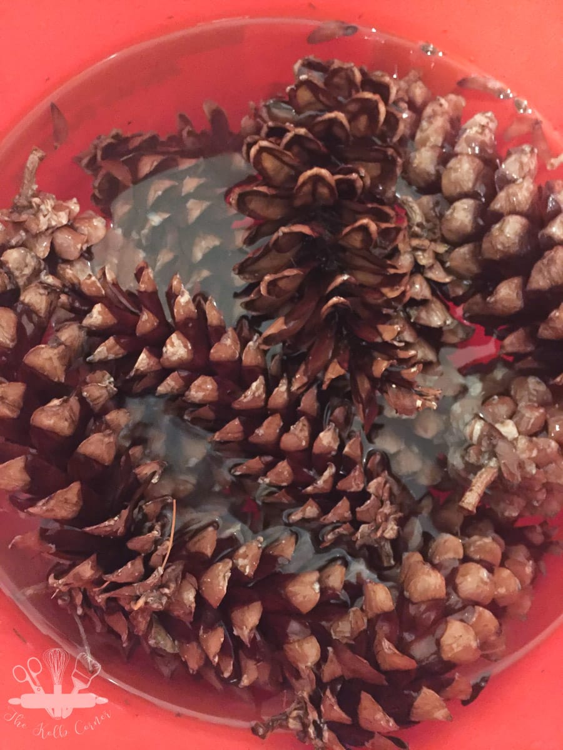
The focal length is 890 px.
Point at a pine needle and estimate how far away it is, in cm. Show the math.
Position in the image: (171, 535)
Endpoints: (162, 571), (175, 498)
Apparent size = √((175 - 162)² + (571 - 498)²) = 74 px
Actual size ≈ 2.7 cm
Depth = focal length × actual size / apparent size = 890 × 2.7 / 74 = 32.5 cm
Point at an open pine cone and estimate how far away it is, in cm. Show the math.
Position in the image: (343, 235)
Endpoints: (310, 57), (370, 424)
Apparent size = √((370 - 310)² + (424 - 57)²) = 372 px
Actual size ≈ 14.3 cm
Depth = focal length × actual size / apparent size = 890 × 14.3 / 372 = 34.2 cm
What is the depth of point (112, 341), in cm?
33.4
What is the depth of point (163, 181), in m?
0.385
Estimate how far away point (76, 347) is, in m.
0.340
